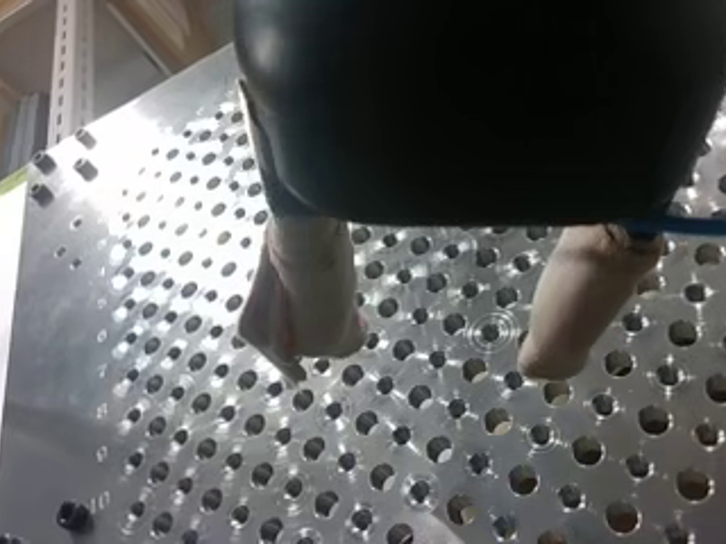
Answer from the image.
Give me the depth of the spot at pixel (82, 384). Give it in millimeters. 295 millimeters.
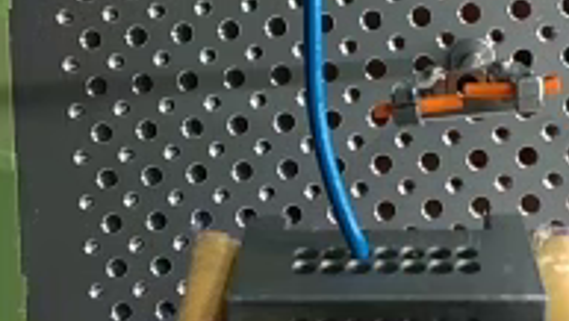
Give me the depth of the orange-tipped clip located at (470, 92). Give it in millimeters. 195 millimeters.
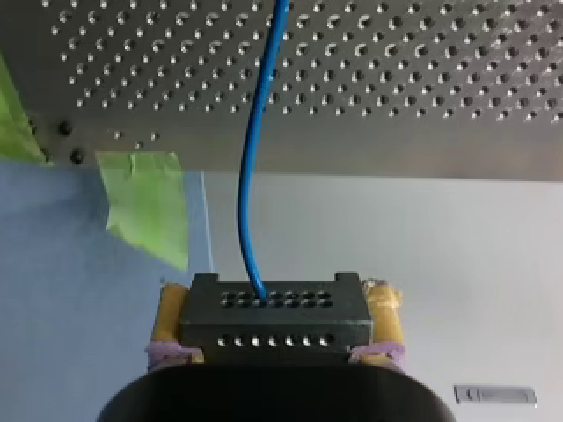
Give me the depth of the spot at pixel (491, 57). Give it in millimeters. 346 millimeters.
